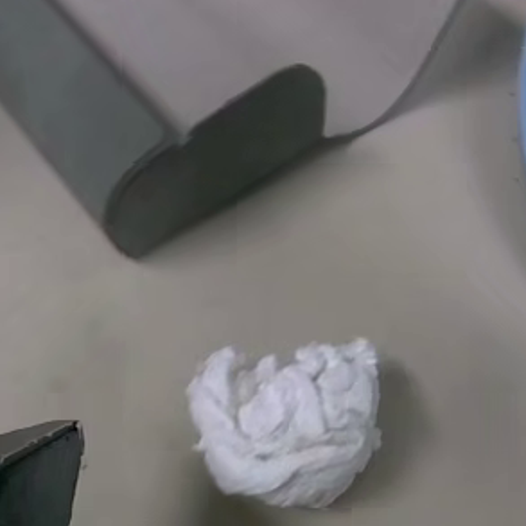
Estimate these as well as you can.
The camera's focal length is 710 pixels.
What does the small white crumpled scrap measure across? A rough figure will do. About 3 cm
